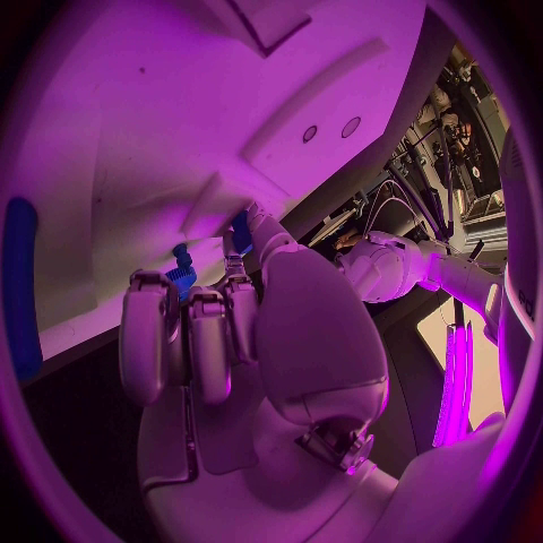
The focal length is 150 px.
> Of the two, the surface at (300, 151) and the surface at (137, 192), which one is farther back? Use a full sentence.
Between the surface at (300, 151) and the surface at (137, 192), the one lying at greater depth is the surface at (300, 151).
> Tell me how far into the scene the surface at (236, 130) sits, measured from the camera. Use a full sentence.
Looking through the camera, the surface at (236, 130) is about 0.067 m away.
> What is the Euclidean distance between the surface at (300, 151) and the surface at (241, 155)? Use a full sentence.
Measured in 3D, the distance from the surface at (300, 151) to the surface at (241, 155) is 0.046 m.
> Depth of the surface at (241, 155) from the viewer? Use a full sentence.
The range from the camera to the surface at (241, 155) is 0.084 m.
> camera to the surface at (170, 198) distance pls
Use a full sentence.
Along the camera's viewing axis, the surface at (170, 198) is 0.075 m out.
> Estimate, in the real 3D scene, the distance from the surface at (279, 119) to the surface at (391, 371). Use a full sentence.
The segment joining the surface at (279, 119) and the surface at (391, 371) has a length of 2.377 m.
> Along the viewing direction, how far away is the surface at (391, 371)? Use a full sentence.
Along the camera's viewing axis, the surface at (391, 371) is 1.422 m out.
